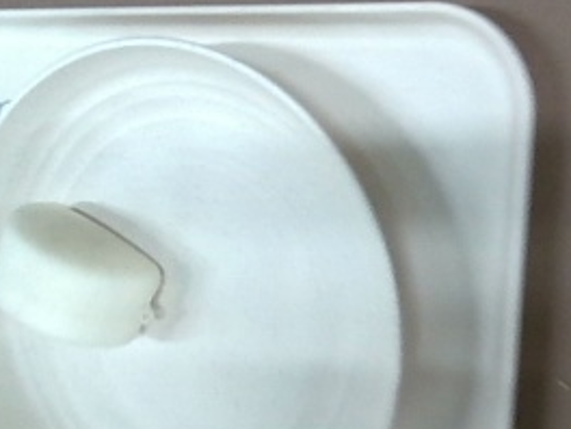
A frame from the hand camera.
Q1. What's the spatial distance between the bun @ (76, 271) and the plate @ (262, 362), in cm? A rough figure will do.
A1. 8

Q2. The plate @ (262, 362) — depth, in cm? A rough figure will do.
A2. 31

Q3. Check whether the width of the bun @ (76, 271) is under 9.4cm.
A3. yes

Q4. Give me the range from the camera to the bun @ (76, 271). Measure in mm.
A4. 308

